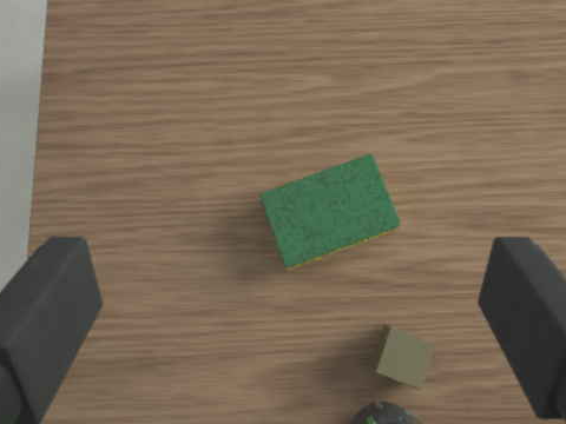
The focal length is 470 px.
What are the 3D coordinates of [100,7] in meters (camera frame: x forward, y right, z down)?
(0.420, -0.161, -0.181)

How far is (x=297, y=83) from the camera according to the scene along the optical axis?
39.6 centimetres

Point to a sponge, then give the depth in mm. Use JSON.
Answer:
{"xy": [329, 211], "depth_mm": 344}

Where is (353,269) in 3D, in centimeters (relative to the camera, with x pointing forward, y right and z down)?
(36.5, 5.5, 4.5)

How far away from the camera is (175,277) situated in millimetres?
374

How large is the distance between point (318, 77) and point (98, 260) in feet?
0.774

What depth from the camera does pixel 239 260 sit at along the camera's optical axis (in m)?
0.373

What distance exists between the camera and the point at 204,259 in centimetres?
37.5

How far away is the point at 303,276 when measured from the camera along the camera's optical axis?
0.367 meters

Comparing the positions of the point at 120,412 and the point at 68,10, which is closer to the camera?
the point at 120,412

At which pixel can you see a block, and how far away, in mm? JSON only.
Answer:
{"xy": [402, 357], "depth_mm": 320}

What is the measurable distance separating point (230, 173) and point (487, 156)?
0.691ft

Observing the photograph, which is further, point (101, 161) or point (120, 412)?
point (101, 161)

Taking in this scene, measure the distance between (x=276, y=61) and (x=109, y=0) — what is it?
0.528ft

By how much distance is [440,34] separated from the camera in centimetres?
39.5

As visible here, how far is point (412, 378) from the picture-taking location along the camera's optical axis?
317 mm

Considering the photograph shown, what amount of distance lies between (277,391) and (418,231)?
165 mm

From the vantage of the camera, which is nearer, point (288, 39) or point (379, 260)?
point (379, 260)

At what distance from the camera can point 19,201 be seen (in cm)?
109.2
